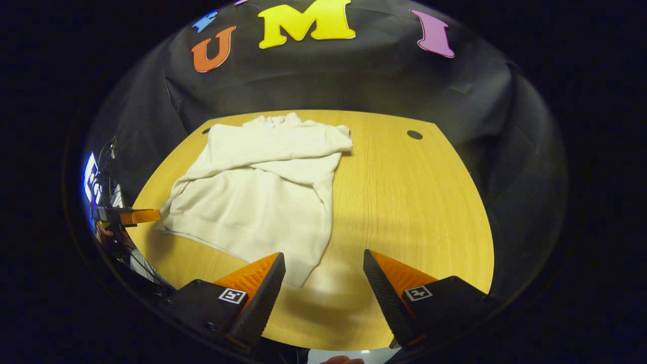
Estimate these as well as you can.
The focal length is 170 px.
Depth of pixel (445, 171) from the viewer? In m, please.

0.337

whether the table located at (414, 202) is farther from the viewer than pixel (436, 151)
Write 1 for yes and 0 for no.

0

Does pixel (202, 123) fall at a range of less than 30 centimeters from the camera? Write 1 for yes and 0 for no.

0

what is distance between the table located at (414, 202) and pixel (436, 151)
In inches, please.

9.8

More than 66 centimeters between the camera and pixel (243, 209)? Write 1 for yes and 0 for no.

0

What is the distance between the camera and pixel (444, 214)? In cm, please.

25.7

